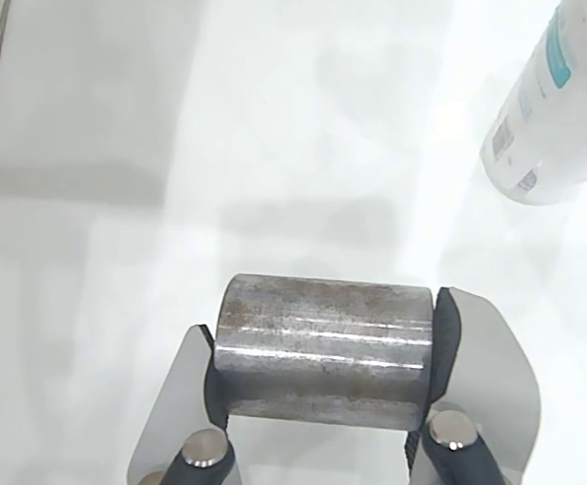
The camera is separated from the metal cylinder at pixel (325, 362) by 10.6 centimeters.
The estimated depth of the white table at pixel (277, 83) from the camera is 19.9 centimeters.
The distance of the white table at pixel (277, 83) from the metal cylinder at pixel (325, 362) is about 13.0 centimeters.
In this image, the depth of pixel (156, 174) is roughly 20.3 centimeters.
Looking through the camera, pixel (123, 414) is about 19.1 centimeters away.
